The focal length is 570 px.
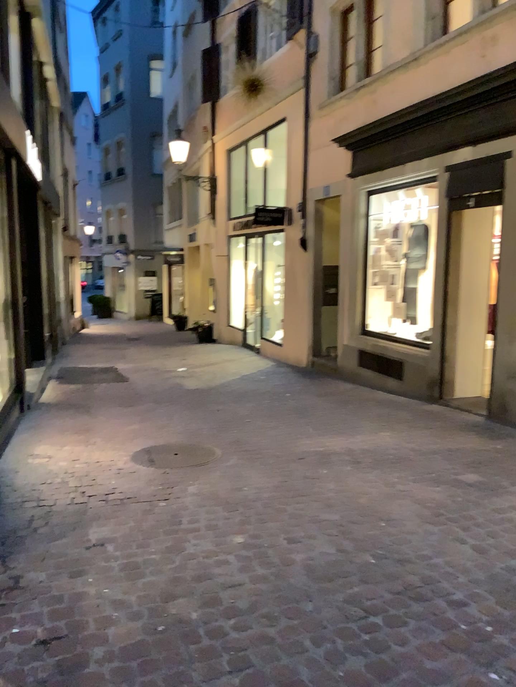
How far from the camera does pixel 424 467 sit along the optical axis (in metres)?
4.15

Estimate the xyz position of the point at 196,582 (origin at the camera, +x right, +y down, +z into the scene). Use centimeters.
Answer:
(-27, 110, 254)

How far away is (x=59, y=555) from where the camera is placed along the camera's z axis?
2762 mm

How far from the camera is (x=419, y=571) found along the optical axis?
264 centimetres

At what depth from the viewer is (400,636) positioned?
7.10 feet

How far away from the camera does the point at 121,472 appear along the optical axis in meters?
4.03

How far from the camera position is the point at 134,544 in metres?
2.89

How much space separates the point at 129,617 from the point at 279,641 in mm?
611

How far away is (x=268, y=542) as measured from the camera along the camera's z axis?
2.94 m

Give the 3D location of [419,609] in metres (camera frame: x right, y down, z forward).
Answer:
(0.67, 1.12, 2.34)

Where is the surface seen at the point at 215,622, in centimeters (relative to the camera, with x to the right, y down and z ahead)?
(-17, 113, 225)

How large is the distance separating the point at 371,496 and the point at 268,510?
2.23 ft

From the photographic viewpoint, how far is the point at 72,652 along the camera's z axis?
2059mm

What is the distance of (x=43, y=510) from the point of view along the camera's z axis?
3.31 m

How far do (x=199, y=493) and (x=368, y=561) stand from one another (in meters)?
1.28
